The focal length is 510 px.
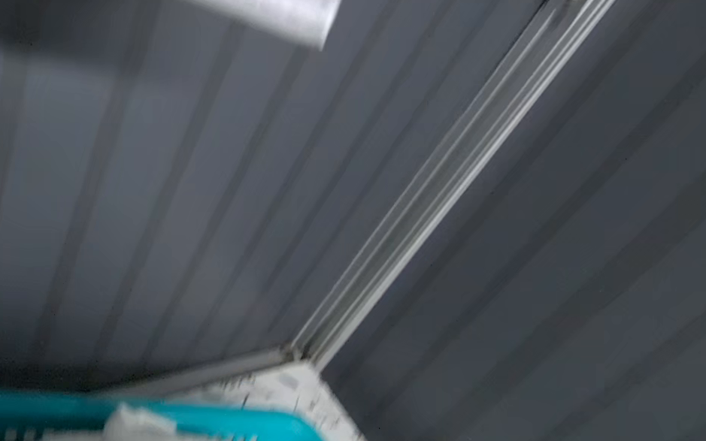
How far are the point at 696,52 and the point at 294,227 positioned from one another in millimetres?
330

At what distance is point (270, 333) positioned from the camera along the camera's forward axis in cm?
58.1

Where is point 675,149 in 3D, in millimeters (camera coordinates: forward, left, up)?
(491, -243, 48)

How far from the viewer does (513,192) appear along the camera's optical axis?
0.55m

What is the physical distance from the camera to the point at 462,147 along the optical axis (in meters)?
0.55

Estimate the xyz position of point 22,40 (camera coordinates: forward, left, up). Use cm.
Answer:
(20.8, 14.7, 7.7)

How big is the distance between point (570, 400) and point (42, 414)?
458 mm

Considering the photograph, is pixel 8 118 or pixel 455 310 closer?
pixel 8 118

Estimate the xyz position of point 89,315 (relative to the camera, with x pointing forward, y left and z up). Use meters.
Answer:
(0.346, 0.199, -0.067)

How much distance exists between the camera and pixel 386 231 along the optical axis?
1.936ft

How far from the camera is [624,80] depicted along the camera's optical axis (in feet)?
1.68

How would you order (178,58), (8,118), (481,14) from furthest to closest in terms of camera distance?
1. (481,14)
2. (178,58)
3. (8,118)

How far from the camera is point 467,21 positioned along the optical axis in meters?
0.45

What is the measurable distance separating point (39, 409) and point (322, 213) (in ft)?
0.98

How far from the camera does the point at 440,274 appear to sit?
1.918 feet

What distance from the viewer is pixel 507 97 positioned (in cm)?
53.1

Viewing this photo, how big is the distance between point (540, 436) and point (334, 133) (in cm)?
33.8

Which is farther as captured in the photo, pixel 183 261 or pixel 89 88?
pixel 183 261

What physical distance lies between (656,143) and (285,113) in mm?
313

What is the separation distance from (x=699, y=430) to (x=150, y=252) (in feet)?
1.49

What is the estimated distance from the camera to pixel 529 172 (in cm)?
54.5

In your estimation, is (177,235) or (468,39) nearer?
(177,235)

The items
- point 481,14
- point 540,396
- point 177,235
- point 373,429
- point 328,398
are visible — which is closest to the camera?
point 177,235
